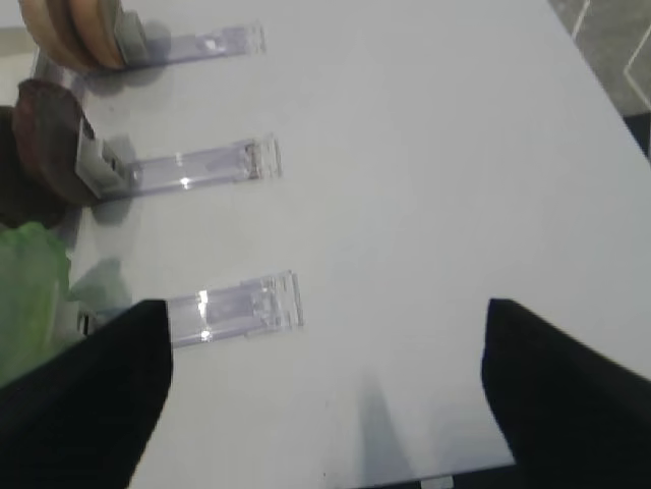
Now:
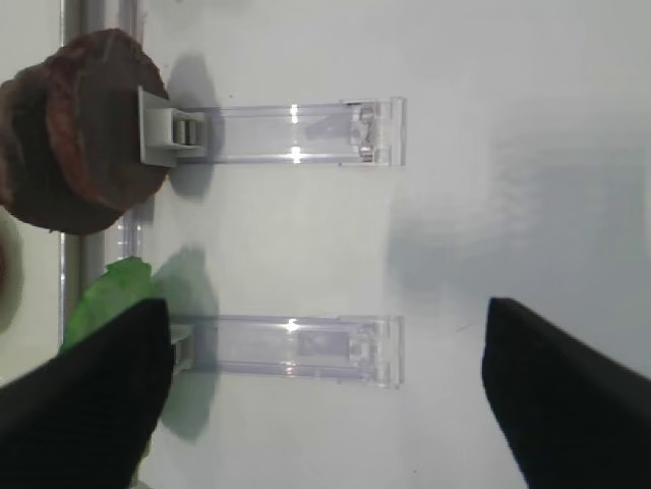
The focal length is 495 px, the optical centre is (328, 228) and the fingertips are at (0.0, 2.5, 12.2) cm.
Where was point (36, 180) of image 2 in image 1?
out of view
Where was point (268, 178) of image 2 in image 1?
[177, 199]
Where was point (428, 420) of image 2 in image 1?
[330, 350]
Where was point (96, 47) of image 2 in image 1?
[54, 87]
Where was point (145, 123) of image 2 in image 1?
[82, 148]
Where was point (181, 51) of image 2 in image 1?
[113, 134]
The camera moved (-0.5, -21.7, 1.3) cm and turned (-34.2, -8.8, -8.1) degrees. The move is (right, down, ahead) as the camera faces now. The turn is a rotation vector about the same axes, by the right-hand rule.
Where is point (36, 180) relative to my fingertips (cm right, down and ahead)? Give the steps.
Match in image 1: out of view, so can't triangulate
Depth ≈ 23.9 cm
Right of the camera ≈ -13.9 cm
Down from the camera ≈ -2.3 cm
From the fingertips = (right, down, depth) - fingertips = (-13.9, -2.3, 23.9) - (0.0, 2.5, 12.2) = (-13.9, -4.8, 11.7) cm
Is that point where the fingertips would close? no
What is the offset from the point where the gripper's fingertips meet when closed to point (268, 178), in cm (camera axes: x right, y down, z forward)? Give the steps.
Match in image 1: (177, 199)
Lens distortion: small
Without the rotation = (177, 199) rotated by (34.2, 8.8, 8.1) degrees = (262, -167)
Disparity in y = -167 - 178 = -345 px
Pixels from centre = -167 - 228 = -395 px
Depth = (focal length × move down - pixels from centre × move ahead) / disparity = (495 × (-21.7) - (-395) × 1.3) / (-345) = (-10741.5 - (-513.5)) / (-345) = -10228 / (-345) = 29.6 cm
Right of the camera = (x - centre x) × depth / focal length = (268 - 328) × 29.6 / 495 = -3.6 cm
Down from the camera = (y - centre y) × depth / focal length = (178 - 228) × 29.6 / 495 = -3.0 cm
From the fingertips = (right, down, depth) - fingertips = (-3.6, -3.0, 29.6) - (0.0, 2.5, 12.2) = (-3.6, -5.5, 17.4) cm
Is that point where the fingertips would close? no
